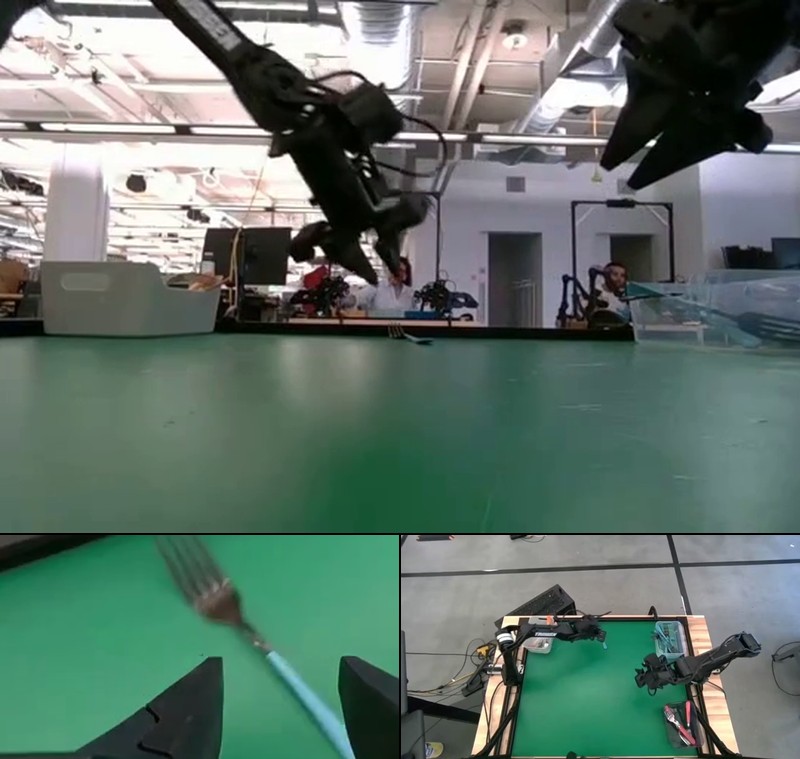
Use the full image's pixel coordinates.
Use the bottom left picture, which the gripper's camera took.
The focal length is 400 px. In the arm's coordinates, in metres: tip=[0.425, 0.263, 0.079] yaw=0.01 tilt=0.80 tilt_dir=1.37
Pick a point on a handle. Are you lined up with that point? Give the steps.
Handle: pixel (306, 703)
Going straight down, the gripper lands at: (236, 717)
Offset right in the image ≈ 0.032 m
Offset up in the image ≈ 0.007 m
Image right, in the arm's axes = (cos(yaw), sin(yaw)) = (cos(0.01), sin(0.01)) = (1.000, 0.010)
Image up, in the arm's axes = (-sin(yaw), cos(yaw)) = (-0.010, 1.000)
Move = offset right × image right + offset up × image up = 0.032 × (1.000, 0.010) + 0.007 × (-0.010, 1.000) = (0.032, 0.007) m
Goal = tip + move = (0.425, 0.263) + (0.032, 0.007) = (0.457, 0.270) m
Length of the move = √(0.032² + 0.007²) = 0.033 m
Lined up (within 0.02 m)? 0.033 ≥ 0.02, so no
